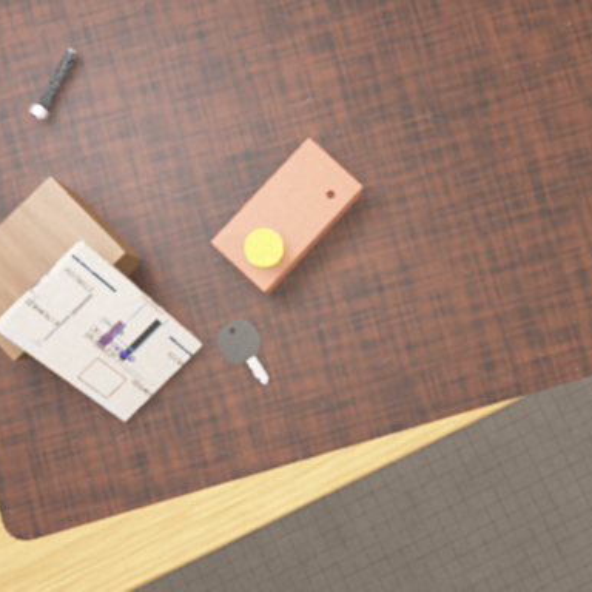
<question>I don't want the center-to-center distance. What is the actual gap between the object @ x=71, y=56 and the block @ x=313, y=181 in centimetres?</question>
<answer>13.8</answer>
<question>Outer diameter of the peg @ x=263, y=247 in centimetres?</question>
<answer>2.3</answer>
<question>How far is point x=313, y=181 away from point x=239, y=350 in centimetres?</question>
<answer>11.8</answer>
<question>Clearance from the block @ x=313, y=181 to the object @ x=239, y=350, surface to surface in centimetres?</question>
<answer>2.1</answer>
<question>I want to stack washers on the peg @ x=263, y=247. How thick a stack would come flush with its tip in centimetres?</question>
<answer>1.0</answer>
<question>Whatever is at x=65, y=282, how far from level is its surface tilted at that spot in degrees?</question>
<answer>38</answer>
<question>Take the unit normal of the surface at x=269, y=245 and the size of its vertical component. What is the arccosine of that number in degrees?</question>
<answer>0</answer>
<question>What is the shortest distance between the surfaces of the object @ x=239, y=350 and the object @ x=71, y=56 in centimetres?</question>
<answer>17.8</answer>
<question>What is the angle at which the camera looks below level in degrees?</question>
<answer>86</answer>
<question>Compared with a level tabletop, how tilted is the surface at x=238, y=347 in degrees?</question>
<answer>0</answer>
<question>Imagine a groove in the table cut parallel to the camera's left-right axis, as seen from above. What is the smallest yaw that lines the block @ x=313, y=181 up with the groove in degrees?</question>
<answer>47</answer>
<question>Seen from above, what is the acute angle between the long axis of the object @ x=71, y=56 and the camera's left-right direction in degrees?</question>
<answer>63</answer>
